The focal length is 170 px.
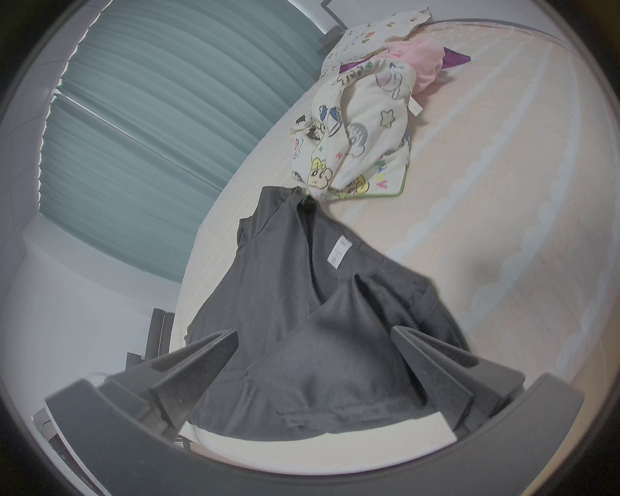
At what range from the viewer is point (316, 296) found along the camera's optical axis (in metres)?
0.17

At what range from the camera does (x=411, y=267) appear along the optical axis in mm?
124

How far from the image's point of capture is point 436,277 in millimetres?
108

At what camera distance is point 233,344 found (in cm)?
8.4

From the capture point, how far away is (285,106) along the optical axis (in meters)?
1.15

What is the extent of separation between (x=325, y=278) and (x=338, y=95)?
19.7cm

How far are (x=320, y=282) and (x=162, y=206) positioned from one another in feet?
6.54

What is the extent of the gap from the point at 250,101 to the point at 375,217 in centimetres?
155.7

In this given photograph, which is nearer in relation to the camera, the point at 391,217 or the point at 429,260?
the point at 429,260

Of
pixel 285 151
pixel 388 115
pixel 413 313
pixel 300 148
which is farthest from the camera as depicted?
pixel 285 151

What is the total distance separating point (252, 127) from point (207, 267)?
1.28m

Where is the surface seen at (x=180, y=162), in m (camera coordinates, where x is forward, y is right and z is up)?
(1.157, -1.167, 0.765)

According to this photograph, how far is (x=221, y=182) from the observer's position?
141.3cm

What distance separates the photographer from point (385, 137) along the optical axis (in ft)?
0.48

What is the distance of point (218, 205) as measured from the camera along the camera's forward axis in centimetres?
98.0

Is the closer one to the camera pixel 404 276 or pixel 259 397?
pixel 404 276

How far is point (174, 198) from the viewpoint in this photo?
1350mm

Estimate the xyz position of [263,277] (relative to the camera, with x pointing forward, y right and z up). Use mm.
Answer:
(253, -73, -45)

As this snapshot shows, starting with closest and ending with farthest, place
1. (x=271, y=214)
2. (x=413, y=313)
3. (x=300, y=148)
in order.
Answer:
1. (x=413, y=313)
2. (x=300, y=148)
3. (x=271, y=214)

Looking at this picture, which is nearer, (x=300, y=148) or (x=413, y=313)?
(x=413, y=313)

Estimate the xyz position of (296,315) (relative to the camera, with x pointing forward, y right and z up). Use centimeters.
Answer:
(17.6, -1.5, -7.4)

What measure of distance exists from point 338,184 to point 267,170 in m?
0.41

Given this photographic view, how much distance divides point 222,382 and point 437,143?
460 millimetres
